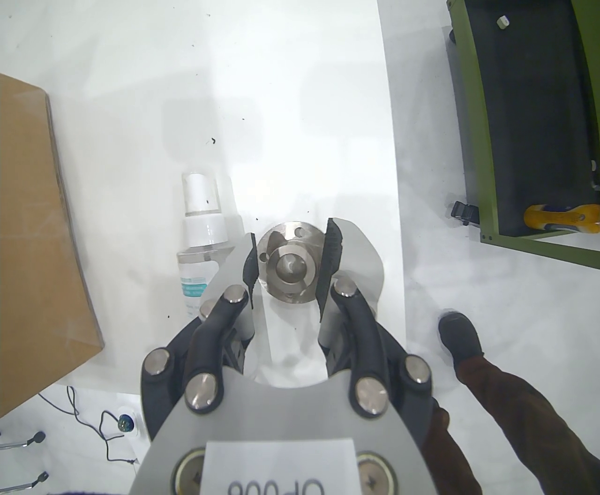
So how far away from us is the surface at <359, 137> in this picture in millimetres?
392 mm

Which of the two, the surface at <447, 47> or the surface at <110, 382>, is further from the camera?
the surface at <447, 47>

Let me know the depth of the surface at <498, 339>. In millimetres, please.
707 mm

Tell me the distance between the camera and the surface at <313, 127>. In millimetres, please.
399 mm

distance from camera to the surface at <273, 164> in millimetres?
412 mm

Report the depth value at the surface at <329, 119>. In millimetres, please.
395 mm

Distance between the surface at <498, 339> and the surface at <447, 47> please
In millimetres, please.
953 mm

